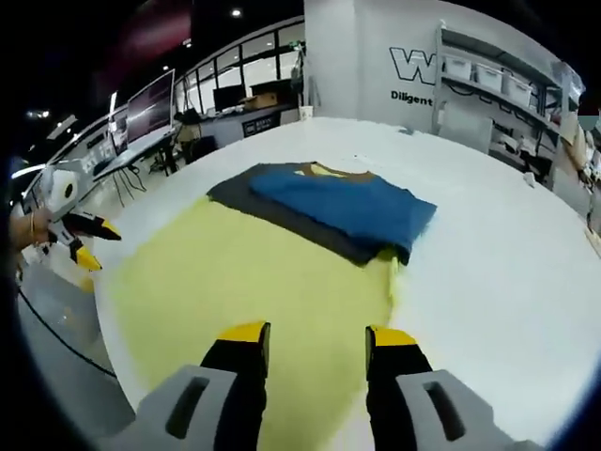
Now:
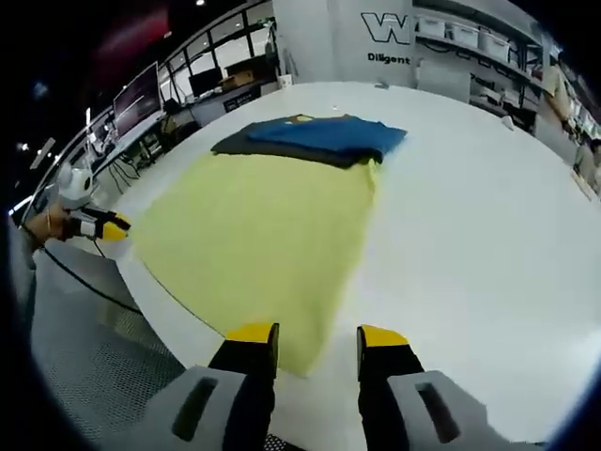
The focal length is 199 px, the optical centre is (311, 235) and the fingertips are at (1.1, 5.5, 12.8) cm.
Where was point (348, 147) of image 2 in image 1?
[366, 233]
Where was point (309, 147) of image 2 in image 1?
[318, 221]
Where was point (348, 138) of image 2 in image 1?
[368, 216]
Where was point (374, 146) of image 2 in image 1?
[399, 237]
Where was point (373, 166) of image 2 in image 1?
[395, 267]
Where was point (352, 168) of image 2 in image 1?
[369, 265]
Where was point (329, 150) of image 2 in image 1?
[342, 232]
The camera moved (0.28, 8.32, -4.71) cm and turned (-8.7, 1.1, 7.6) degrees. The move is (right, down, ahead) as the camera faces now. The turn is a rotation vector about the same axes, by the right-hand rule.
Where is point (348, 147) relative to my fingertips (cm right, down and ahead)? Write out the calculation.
Same point in image 1: (366, 233)
Lens distortion: too large to triangulate
Depth by eye ≈ 26.1 cm
Right of the camera ≈ 5.4 cm
Down from the camera ≈ -12.5 cm
From the fingertips = (right, down, depth) − fingertips = (5.4, -12.5, 26.1) − (1.1, 5.5, 12.8) = (4.3, -18.0, 13.3) cm
Between the fingers? no
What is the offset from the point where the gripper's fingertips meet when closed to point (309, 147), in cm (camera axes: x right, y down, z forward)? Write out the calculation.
Same point in image 1: (318, 221)
Lens distortion: too large to triangulate
Depth by eye ≈ 29.3 cm
Right of the camera ≈ -0.3 cm
Down from the camera ≈ -14.0 cm
From the fingertips = (right, down, depth) − fingertips = (-0.3, -14.0, 29.3) − (1.1, 5.5, 12.8) = (-1.4, -19.5, 16.5) cm
Between the fingers? no
